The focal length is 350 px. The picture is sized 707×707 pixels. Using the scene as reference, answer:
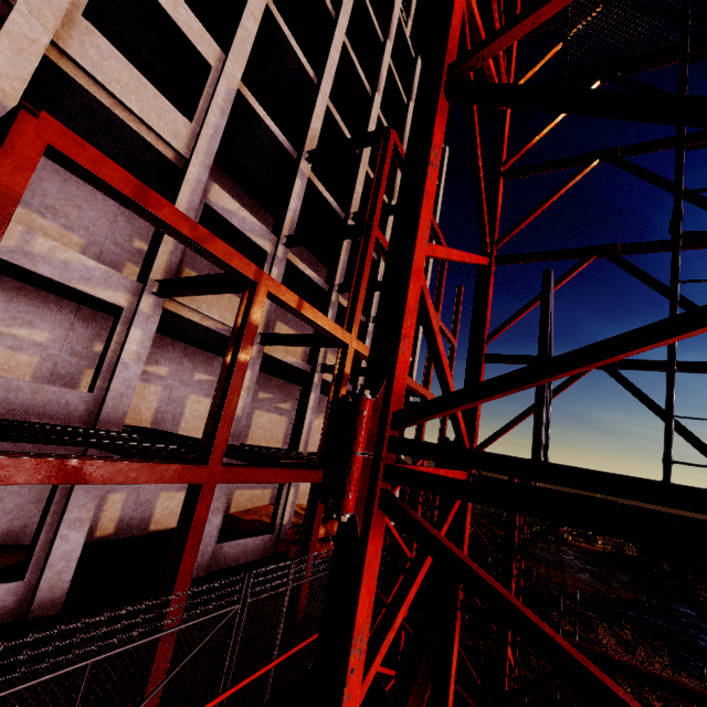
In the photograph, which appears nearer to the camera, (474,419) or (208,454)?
(474,419)

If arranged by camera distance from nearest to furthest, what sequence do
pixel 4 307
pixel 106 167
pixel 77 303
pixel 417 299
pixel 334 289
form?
1. pixel 417 299
2. pixel 106 167
3. pixel 4 307
4. pixel 77 303
5. pixel 334 289

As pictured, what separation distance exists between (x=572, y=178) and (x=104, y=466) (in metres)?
7.15

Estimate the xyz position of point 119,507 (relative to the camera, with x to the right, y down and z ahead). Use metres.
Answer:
(-8.46, 5.58, 12.80)

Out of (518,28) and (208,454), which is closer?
(518,28)

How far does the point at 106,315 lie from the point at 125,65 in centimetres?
734

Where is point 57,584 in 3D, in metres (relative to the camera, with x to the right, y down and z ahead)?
(-6.53, 5.12, 7.82)

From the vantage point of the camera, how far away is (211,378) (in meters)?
16.0

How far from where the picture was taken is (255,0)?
39.4ft

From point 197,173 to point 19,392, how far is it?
7.18 m

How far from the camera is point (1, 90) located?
6.73m

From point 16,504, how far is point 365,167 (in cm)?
1978

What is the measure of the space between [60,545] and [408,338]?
392 inches

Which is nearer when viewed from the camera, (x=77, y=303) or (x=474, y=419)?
(x=474, y=419)

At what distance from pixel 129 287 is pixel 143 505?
9.06m

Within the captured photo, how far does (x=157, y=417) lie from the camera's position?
13883mm

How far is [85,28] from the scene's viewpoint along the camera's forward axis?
26.2ft

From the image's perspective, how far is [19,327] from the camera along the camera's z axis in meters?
10.2

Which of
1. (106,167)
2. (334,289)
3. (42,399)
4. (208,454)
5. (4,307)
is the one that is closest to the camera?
(106,167)

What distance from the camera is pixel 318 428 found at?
2338 cm

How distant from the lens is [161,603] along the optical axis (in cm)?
619

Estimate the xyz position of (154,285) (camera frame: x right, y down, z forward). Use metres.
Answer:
(-5.30, -1.80, 9.39)

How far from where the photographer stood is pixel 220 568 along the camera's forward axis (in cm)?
1185
